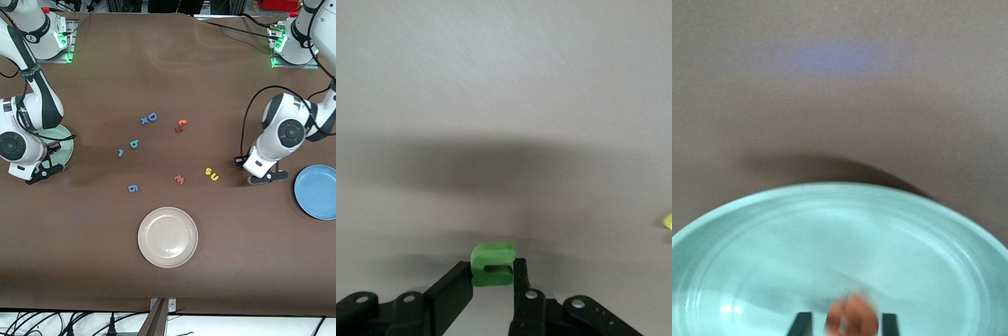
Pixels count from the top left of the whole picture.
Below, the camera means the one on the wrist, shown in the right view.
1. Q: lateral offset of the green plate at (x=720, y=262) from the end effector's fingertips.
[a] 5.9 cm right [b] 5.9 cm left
[b] 5.9 cm left
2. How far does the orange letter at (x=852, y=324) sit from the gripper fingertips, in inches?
0.5 in
